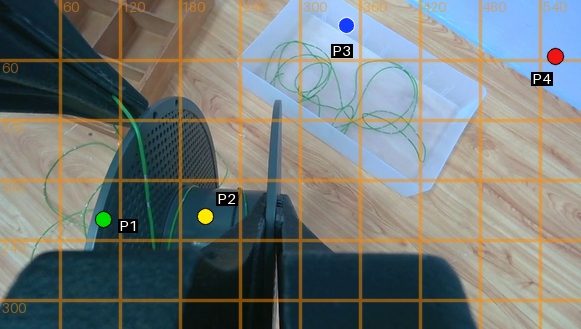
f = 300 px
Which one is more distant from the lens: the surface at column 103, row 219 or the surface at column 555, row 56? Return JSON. {"estimate": "surface at column 555, row 56"}
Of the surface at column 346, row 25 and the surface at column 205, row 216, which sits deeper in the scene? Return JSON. {"estimate": "surface at column 346, row 25"}
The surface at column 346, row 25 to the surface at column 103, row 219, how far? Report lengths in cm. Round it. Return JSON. {"estimate_cm": 44}
